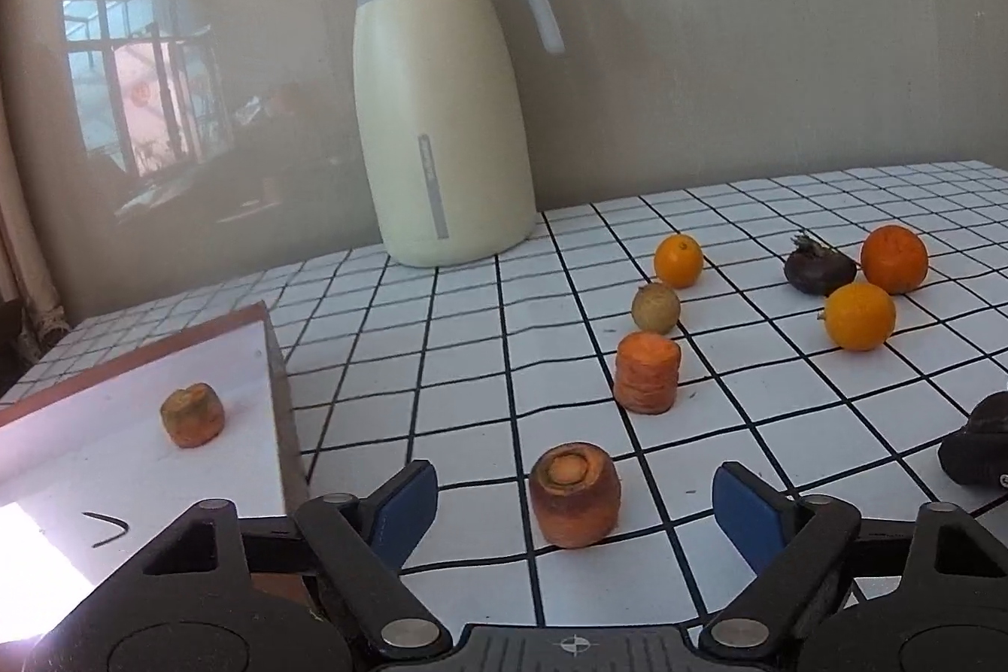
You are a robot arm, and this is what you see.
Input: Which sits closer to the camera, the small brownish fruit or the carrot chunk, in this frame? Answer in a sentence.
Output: Between the small brownish fruit and the carrot chunk, the lens is nearest to the carrot chunk.
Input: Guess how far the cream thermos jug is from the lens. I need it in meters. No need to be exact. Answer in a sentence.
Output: From where the picture was taken, the cream thermos jug is about 0.38m away.
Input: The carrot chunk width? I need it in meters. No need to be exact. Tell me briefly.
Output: The width of the carrot chunk is 0.03m.
